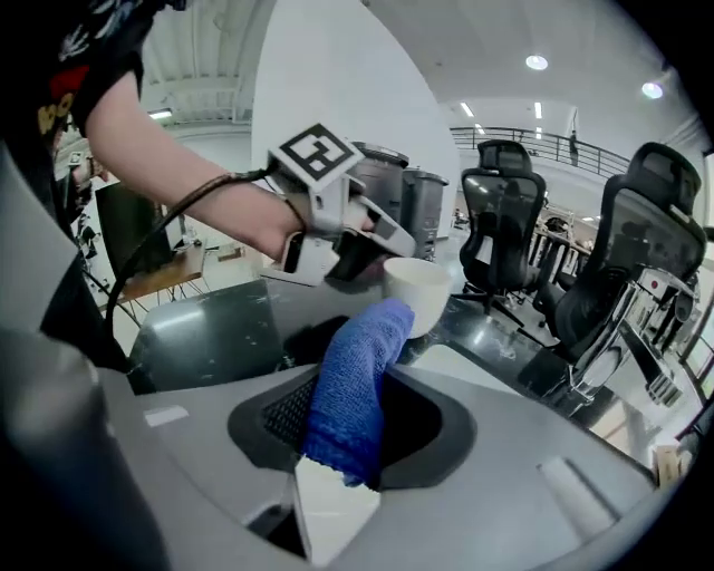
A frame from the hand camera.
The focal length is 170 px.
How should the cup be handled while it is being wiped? Hold it steady and wipe gently.
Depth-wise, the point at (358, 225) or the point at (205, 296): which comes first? The point at (358, 225)
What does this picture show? A fisheye view from a gripper holding a blue cloth over a dark table, with a person's arm, a white cup and office chairs in view.
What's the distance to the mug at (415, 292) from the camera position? 0.168 metres
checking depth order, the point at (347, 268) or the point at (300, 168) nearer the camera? The point at (300, 168)
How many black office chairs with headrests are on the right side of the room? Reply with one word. Two
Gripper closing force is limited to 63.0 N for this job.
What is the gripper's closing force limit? The closing force limit is 63.0 N.
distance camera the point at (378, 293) 0.289 metres
